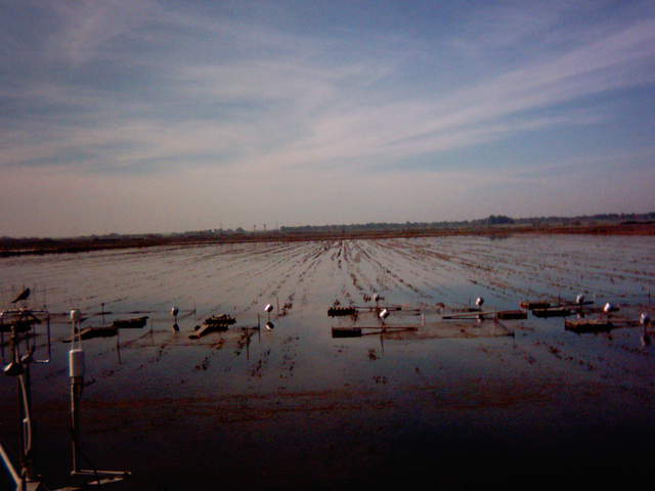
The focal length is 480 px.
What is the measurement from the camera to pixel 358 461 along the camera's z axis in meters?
12.3

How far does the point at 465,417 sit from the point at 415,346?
7.87 m

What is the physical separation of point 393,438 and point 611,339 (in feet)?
50.5

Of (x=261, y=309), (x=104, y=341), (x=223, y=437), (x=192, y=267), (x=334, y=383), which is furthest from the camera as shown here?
(x=192, y=267)

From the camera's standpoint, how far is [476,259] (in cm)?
6462

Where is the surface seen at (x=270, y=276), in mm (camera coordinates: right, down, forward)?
(-6027, 3312, 51031)

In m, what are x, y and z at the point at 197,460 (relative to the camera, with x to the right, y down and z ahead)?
(-3.43, 5.66, 12.63)

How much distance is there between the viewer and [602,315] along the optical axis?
2781cm

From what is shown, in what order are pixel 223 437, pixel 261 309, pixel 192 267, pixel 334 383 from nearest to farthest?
pixel 223 437 < pixel 334 383 < pixel 261 309 < pixel 192 267

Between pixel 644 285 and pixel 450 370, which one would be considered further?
pixel 644 285

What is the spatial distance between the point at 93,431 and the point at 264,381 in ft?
19.7

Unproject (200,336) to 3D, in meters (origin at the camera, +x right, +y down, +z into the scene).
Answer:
(-6.71, 4.77, 25.34)

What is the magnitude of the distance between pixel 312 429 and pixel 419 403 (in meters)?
3.77

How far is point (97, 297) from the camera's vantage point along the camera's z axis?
40344 millimetres

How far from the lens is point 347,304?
33375 mm

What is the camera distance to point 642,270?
47281mm

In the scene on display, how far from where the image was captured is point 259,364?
20.4 meters

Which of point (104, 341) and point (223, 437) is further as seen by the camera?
point (104, 341)

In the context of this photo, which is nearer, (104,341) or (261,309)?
(104,341)

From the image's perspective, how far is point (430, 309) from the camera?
31.0 m

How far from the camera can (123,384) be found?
1853 centimetres

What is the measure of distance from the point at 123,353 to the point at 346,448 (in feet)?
47.0

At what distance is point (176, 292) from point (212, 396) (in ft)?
86.7
